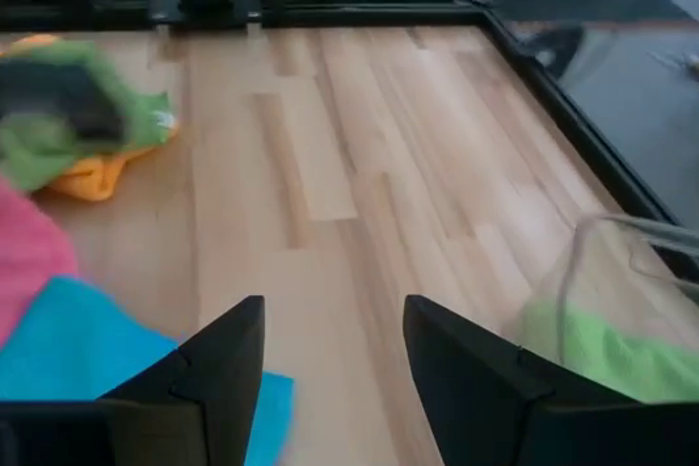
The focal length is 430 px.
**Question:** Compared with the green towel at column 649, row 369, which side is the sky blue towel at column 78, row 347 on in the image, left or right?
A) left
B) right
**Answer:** A

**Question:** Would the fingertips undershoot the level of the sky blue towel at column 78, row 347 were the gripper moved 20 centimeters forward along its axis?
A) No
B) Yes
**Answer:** A

